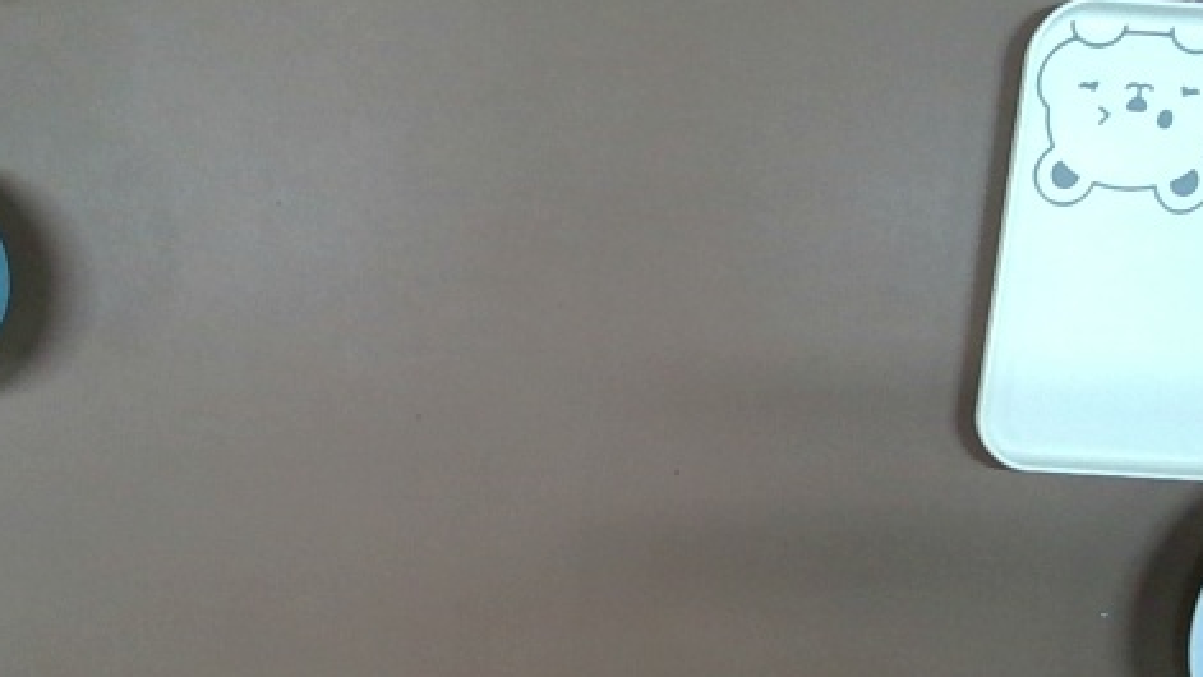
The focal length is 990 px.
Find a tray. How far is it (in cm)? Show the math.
Location: (1150, 351)
Edges: (1144, 476), (1172, 4)
Size in pixels = sqrt((1172 - 1144)**2 + (476 - 4)**2) = 473 px
Real size ~ 26.7 cm
Distance from the camera = focal length * real size / size in pixels = 990 * 26.7 / 473 = 55.9 cm
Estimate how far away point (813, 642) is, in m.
0.603
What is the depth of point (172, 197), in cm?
56.1
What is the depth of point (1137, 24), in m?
0.546
